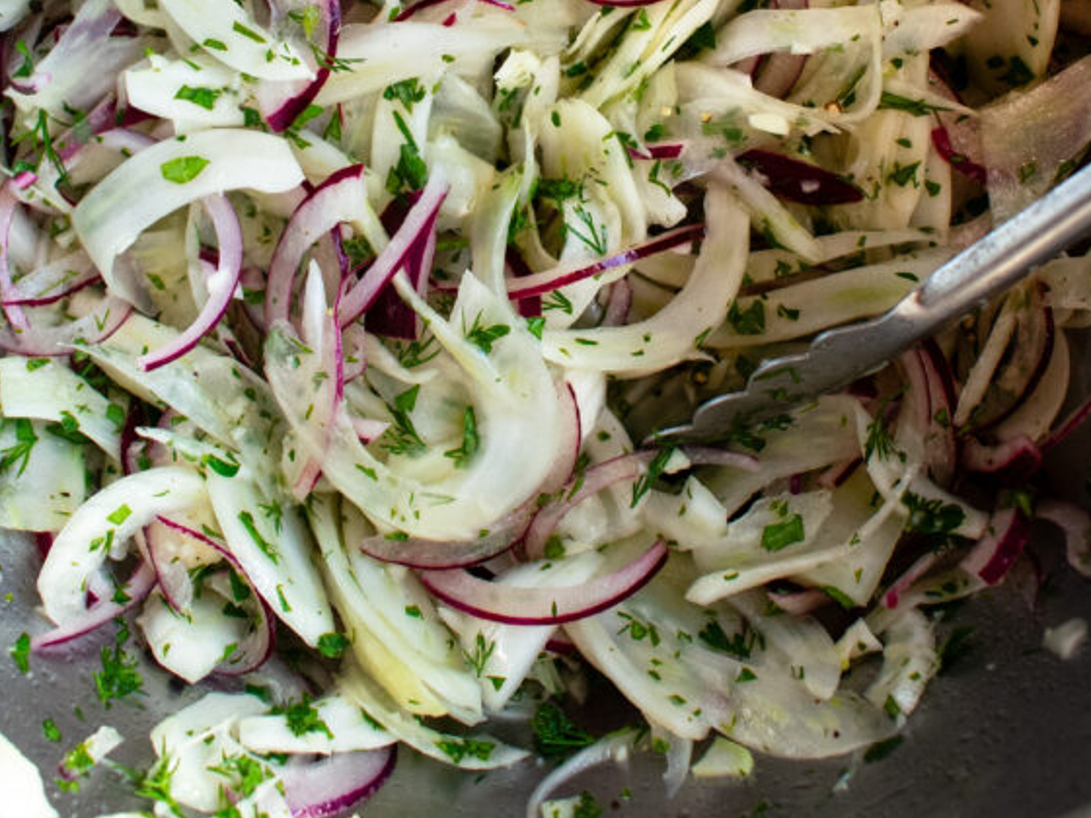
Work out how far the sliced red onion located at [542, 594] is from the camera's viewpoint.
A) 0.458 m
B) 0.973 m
A
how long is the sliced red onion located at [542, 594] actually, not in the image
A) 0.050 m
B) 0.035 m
A
